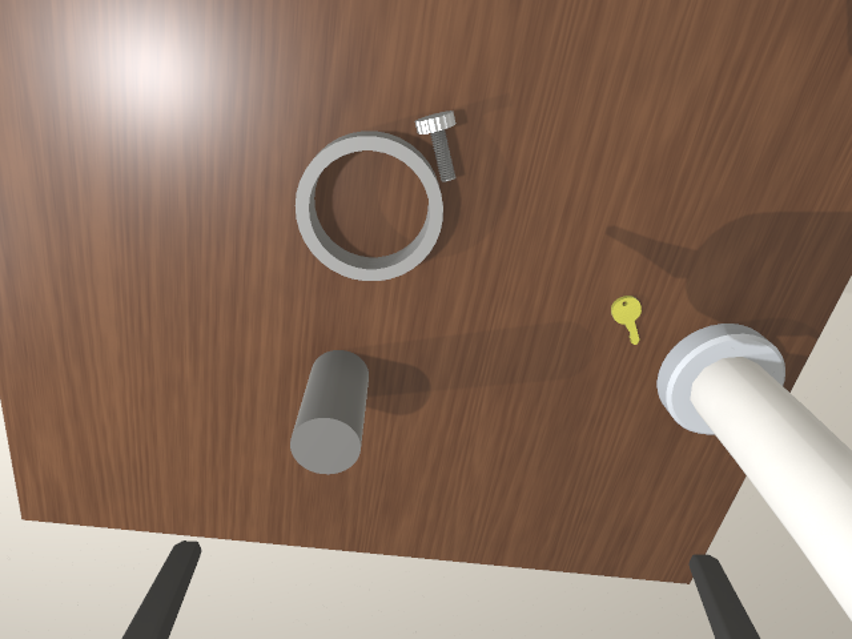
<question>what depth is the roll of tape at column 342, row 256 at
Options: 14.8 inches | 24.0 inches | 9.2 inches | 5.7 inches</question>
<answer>14.8 inches</answer>
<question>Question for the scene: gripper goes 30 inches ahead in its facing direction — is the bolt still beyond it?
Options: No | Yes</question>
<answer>No</answer>
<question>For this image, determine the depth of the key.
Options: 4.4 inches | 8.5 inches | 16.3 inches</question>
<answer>16.3 inches</answer>
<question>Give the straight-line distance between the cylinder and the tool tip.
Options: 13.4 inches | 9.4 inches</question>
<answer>9.4 inches</answer>
